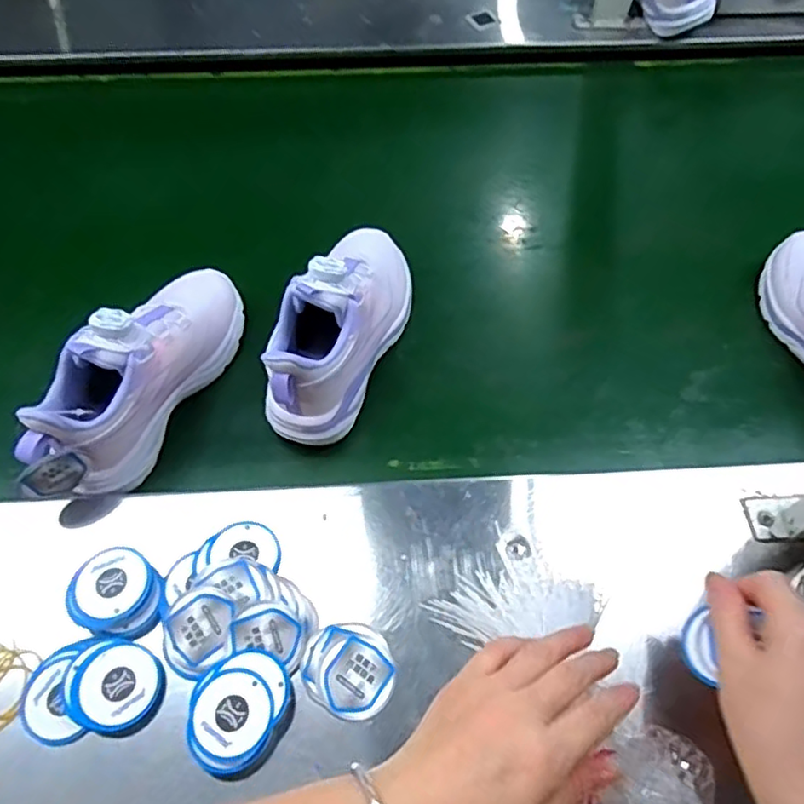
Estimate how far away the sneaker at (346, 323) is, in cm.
53.6
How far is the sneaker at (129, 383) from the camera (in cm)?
50.5
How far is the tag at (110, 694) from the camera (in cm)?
39.7
